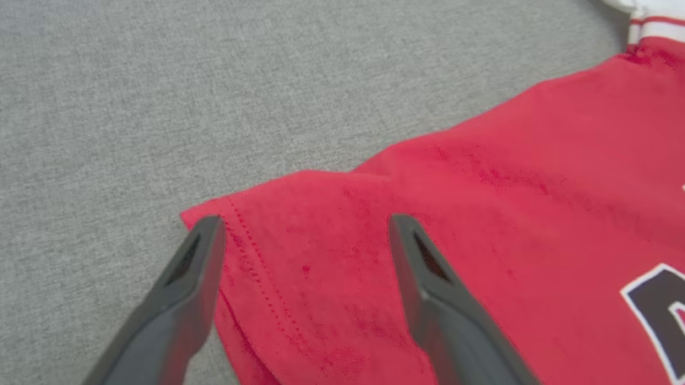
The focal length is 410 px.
Determine the distance from pixel (58,208) to pixel (57,182). (in m) Answer in a sentence. The straight-line distance between pixel (58,208) and pixel (57,182) is 0.011 m.
Determine the distance from pixel (34,355) to pixel (277,171). (in m) Answer in a sentence. The straight-line distance between pixel (34,355) and pixel (277,171) is 0.104 m.
Determine the distance from pixel (268,257) to pixel (643,295). (in m) Answer in a sentence. The straight-line distance between pixel (268,257) and pixel (643,295) is 0.155 m.
Where along the depth axis is pixel (669,292), counting from the camera (m)? Answer in a sentence. Pixel (669,292) is at a depth of 0.179 m.
